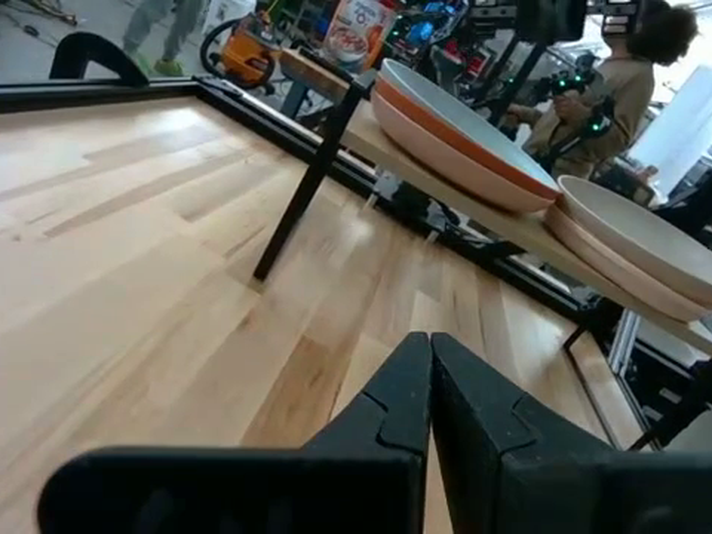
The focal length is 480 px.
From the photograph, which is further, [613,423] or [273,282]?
[613,423]

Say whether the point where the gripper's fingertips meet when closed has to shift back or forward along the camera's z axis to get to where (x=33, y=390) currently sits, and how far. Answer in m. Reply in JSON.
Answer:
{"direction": "forward", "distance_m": 0.134}

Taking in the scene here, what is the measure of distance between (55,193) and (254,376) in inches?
8.41

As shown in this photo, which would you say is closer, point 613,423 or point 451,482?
point 451,482

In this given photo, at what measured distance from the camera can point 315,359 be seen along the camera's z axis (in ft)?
1.198

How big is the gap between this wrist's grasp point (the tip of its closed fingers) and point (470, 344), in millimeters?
423

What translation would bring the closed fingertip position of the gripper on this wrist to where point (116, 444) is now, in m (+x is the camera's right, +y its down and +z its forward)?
(-0.134, 0.066, 0.132)

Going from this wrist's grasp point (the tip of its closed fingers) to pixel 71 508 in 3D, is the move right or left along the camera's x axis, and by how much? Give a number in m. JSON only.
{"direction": "left", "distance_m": 0.039}

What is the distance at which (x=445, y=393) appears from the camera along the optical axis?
8.1 cm

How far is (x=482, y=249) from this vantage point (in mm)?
744

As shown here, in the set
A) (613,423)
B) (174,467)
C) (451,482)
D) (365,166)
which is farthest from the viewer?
(365,166)

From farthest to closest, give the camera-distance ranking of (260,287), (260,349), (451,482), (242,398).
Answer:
(260,287), (260,349), (242,398), (451,482)

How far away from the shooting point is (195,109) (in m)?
0.694

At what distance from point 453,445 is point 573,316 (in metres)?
0.754

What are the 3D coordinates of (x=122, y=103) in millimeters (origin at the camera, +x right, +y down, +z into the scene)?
(-273, -192, 582)

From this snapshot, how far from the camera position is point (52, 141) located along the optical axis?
436mm

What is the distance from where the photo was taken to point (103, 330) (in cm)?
29.4

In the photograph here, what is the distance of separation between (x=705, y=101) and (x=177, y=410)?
4977 millimetres

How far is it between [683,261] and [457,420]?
0.459 m

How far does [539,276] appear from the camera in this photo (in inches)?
30.92

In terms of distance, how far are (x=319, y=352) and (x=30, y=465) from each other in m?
0.196

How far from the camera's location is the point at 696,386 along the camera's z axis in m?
0.781

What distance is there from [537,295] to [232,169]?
497 millimetres

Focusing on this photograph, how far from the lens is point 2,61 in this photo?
2.449 metres

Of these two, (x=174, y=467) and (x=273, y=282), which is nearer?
(x=174, y=467)

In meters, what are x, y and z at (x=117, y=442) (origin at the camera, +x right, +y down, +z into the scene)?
(-0.116, 0.086, 0.241)

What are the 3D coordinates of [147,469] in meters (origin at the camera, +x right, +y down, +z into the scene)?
(-0.015, 0.014, 0.035)
